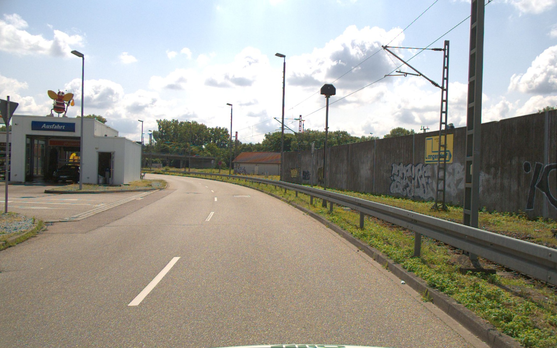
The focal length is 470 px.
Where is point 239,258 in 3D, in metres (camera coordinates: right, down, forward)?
(-0.77, 1.47, 8.24)

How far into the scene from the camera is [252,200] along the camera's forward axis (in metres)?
23.7

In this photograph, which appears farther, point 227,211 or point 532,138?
point 532,138

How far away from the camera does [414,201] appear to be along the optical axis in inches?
1127

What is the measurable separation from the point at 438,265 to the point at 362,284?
1.60m

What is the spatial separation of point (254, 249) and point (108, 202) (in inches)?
552

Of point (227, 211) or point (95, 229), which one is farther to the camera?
point (227, 211)

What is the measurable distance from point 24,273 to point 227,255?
322 cm

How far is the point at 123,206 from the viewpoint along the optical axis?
62.1 feet

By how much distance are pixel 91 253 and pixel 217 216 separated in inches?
276

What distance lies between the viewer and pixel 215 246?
9523 mm

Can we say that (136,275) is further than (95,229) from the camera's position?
No

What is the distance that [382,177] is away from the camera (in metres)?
34.1

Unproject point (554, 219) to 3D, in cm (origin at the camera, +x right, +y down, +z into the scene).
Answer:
(992, 169, 1713)

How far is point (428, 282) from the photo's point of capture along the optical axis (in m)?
5.99

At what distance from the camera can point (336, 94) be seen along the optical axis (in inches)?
774

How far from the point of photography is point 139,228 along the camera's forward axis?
485 inches

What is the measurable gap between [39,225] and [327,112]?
11.6 meters

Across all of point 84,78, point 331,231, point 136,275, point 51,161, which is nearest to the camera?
point 136,275

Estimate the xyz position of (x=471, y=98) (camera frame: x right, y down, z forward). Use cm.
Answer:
(296, -108, 736)

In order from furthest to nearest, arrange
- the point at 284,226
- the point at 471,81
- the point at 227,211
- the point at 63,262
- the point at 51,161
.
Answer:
the point at 51,161 → the point at 227,211 → the point at 284,226 → the point at 63,262 → the point at 471,81

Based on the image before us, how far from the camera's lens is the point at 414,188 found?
2949 centimetres

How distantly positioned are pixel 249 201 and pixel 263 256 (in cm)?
1505
